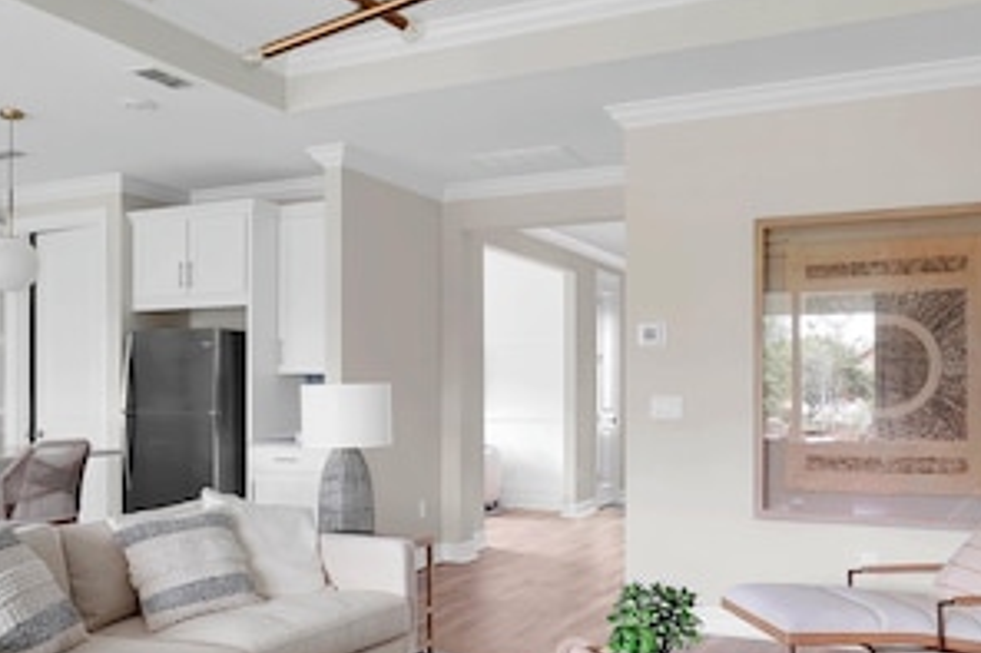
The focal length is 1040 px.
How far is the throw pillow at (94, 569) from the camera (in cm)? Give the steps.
Edge pixels: (85, 522), (110, 626)
Physical size ≈ 34.4 cm
Size in the image = √((110 - 85)² + (626 - 522)²) = 107 px
Distance = focal length · physical size / size in the image = 1040 · 34.4 / 107 = 334.4 cm
